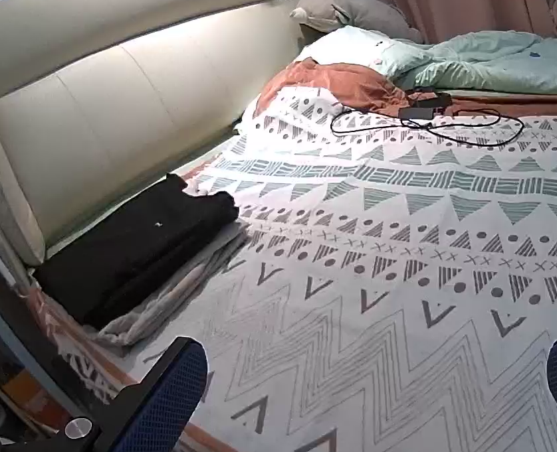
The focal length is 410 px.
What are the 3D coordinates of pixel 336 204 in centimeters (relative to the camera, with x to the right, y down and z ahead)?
(10.0, -3.8, 70.0)

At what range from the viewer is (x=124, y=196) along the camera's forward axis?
3.539 ft

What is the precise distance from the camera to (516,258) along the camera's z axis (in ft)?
1.452

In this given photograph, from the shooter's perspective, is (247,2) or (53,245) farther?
(247,2)

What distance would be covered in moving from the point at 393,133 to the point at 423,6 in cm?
107.8

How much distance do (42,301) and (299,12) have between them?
124.9 centimetres

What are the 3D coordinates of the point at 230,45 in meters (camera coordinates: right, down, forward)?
(-0.183, -0.590, 1.265)

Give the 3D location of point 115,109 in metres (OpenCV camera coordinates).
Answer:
(-0.449, -0.302, 1.007)

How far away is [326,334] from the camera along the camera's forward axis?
1.454 feet

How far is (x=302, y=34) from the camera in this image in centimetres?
148.2

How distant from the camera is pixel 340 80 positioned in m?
1.126

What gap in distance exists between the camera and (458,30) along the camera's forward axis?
1.498 metres

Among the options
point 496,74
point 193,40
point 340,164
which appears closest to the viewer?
point 340,164

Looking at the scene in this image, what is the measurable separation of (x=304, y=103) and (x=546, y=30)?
1.057 m

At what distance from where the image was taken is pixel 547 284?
0.386 meters

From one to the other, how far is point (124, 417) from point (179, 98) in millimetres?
1168

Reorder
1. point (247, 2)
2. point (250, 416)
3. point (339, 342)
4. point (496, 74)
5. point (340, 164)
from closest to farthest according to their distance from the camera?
1. point (250, 416)
2. point (339, 342)
3. point (340, 164)
4. point (496, 74)
5. point (247, 2)

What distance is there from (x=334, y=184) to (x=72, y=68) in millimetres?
776

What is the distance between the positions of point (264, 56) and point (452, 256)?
3.650 ft

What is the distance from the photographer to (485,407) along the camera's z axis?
0.965 ft

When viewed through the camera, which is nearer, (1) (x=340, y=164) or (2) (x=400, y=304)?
(2) (x=400, y=304)

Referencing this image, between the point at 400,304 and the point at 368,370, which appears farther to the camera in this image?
the point at 400,304

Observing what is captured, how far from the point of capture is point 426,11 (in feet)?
5.126
